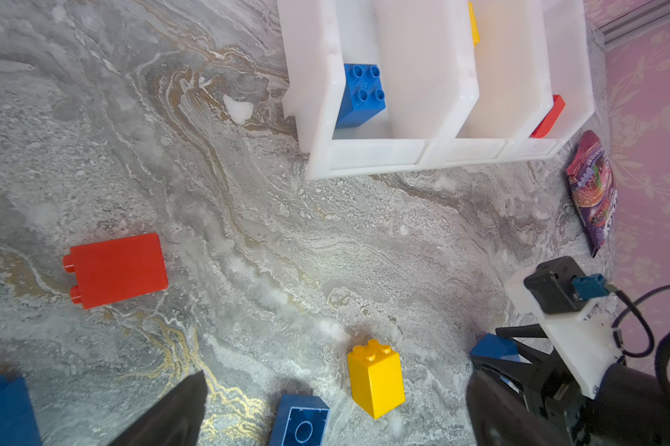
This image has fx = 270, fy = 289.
Suppose the frame gets spun around a half turn. Would the red lego near (x=119, y=268) then be to the right or left of the yellow lego near (x=372, y=360)? Answer: right
Would a small move of the gripper to the camera's right take it farther from the red lego near (x=119, y=268)? Answer: yes
